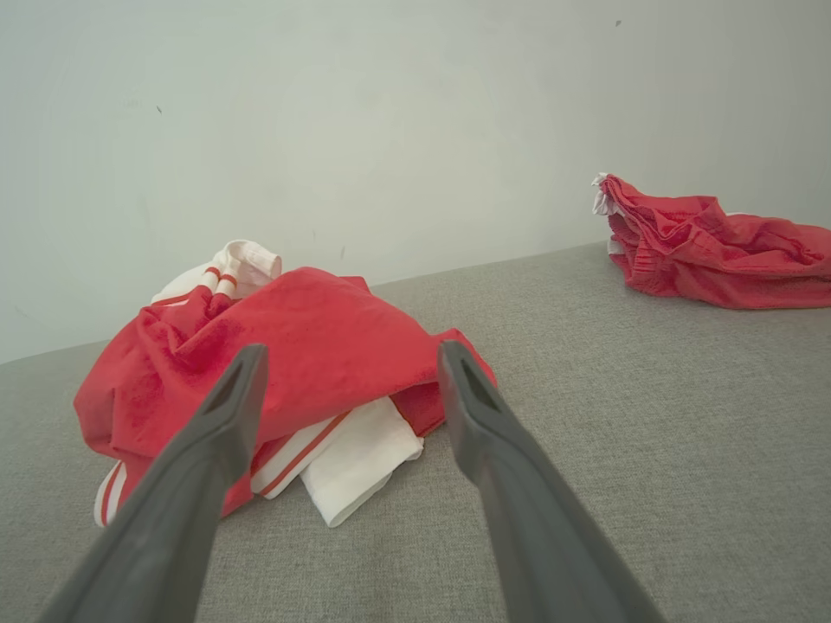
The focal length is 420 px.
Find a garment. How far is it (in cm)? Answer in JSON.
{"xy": [731, 260], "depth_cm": 26.5}
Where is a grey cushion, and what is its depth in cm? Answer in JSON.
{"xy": [723, 420], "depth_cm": 20.7}
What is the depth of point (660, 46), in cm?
47.4
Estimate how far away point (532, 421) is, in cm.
23.5
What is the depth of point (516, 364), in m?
0.280
